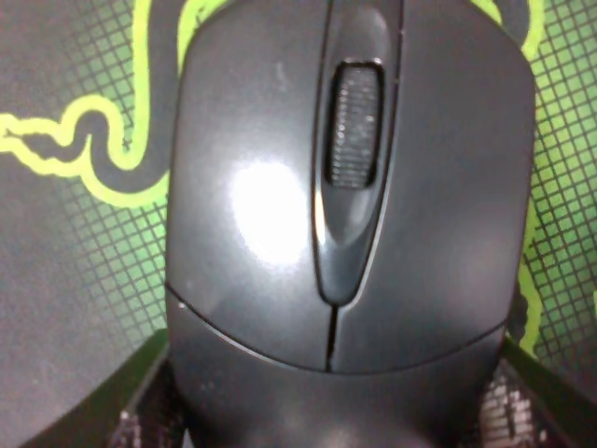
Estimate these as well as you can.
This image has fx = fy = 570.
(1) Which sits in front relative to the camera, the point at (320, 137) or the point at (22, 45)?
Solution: the point at (320, 137)
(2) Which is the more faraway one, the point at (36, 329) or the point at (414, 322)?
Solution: the point at (36, 329)
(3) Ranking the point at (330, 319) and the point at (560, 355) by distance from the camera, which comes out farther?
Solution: the point at (560, 355)
